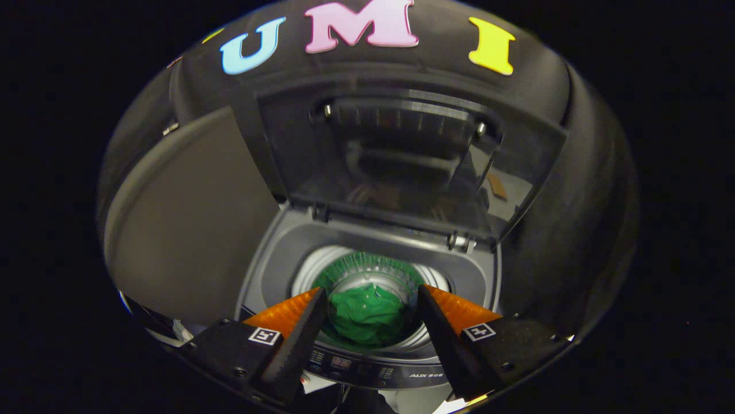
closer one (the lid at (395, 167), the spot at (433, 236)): The lid at (395, 167).
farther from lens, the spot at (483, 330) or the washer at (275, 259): The washer at (275, 259).
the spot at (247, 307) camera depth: 8 inches.
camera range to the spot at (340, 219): 12 inches.
